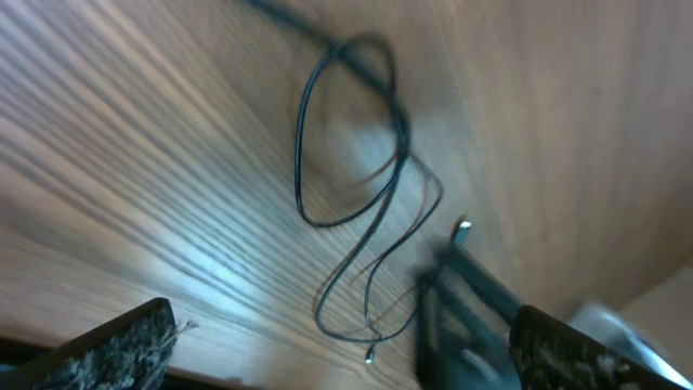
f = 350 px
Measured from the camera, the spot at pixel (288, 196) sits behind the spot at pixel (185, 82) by 7 cm.
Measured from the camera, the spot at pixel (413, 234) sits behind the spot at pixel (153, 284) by 8 cm.
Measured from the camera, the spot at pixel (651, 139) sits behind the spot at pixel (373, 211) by 10 cm.
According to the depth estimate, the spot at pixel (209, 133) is 21 cm from the camera.
